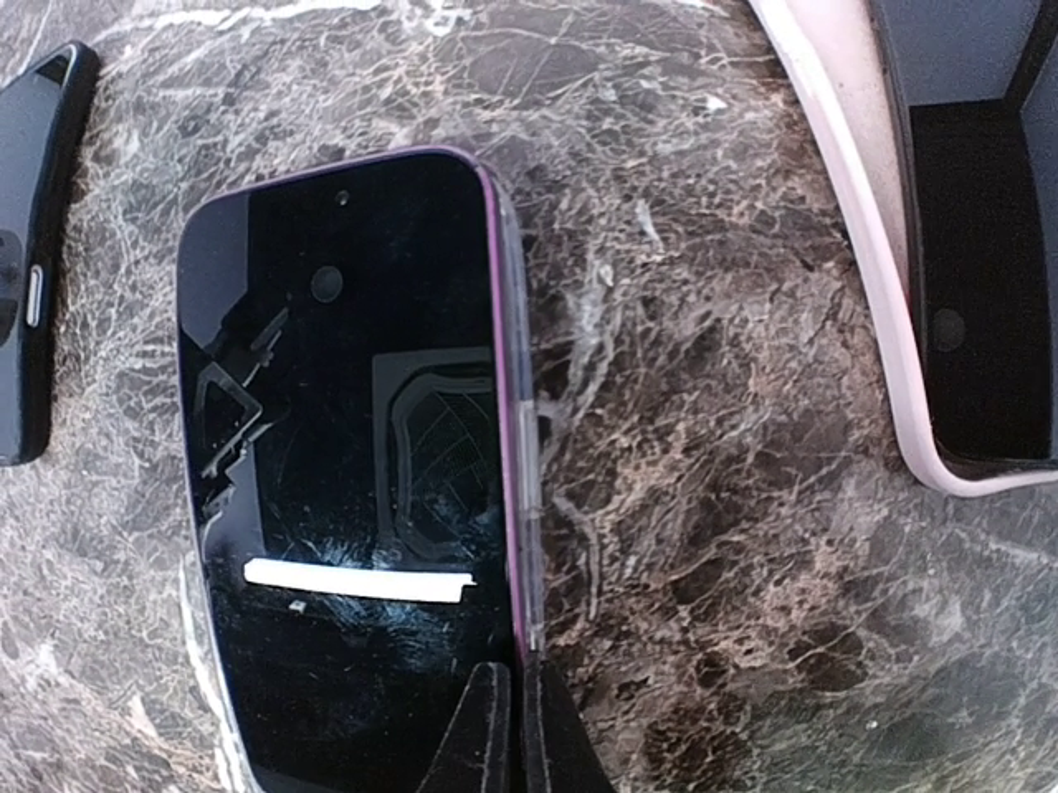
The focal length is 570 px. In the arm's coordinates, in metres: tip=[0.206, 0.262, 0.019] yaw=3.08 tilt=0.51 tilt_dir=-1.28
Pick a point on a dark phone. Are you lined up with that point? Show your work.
Dark phone: pixel (27, 276)
Spot straight below the gripper: (515, 685)
Offset right in the picture ≈ -0.155 m
Offset up in the picture ≈ 0.091 m
Picture right, in the arm's axes = (cos(yaw), sin(yaw)) = (cos(3.08), sin(3.08)) = (-0.998, 0.062)
Picture up, in the arm's axes = (-sin(yaw), cos(yaw)) = (-0.062, -0.998)
Move = offset right · picture right + offset up · picture up = -0.155 · (-0.998, 0.062) + 0.091 · (-0.062, -0.998) = (0.149, -0.100) m
Target = tip + move = (0.206, 0.262) + (0.149, -0.100) = (0.355, 0.162) m
Length of the move = √(0.149² + (-0.100)²) = 0.179 m
Lined up (within 0.02 m)? 0.179 ≥ 0.02, so no
